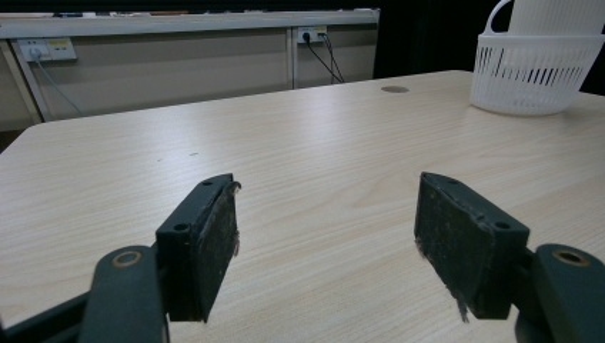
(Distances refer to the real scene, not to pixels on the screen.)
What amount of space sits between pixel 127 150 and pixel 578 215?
0.406m

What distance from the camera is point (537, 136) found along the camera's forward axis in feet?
1.187

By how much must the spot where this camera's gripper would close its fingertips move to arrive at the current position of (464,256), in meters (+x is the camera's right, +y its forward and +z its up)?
(0.031, -0.036, -0.014)

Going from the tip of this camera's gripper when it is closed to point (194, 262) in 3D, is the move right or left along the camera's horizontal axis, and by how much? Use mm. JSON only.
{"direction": "left", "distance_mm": 34}

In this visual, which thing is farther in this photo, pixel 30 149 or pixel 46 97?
pixel 46 97

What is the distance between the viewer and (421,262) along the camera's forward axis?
186 millimetres

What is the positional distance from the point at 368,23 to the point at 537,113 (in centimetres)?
158.1

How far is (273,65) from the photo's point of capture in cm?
165.6

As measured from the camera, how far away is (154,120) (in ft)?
1.354

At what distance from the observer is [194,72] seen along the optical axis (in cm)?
149.6

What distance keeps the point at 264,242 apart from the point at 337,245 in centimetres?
4.7

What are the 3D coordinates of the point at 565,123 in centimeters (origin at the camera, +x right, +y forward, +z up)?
(34.3, 40.1, 6.3)

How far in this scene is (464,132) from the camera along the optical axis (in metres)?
0.375

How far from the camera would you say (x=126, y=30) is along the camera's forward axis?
4.246 ft

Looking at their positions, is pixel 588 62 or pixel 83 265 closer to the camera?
pixel 83 265

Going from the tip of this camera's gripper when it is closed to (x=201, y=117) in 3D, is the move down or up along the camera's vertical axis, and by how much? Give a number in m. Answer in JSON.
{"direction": "up", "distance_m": 0.081}

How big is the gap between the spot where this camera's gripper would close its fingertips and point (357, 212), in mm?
124

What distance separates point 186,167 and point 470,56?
4.725 feet

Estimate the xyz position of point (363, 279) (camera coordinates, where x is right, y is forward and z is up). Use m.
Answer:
(0.034, 0.174, -0.061)

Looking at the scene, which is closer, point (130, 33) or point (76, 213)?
point (76, 213)

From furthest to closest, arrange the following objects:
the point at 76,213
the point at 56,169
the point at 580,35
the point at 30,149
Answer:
the point at 580,35
the point at 30,149
the point at 56,169
the point at 76,213

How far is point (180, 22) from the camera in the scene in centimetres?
136.8

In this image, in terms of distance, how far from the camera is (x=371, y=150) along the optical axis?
0.328m

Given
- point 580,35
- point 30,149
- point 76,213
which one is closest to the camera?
point 76,213

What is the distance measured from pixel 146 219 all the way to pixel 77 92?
1.444 m

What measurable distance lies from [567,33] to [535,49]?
44 millimetres

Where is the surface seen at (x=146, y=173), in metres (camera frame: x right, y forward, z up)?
(-0.144, 0.284, -0.002)
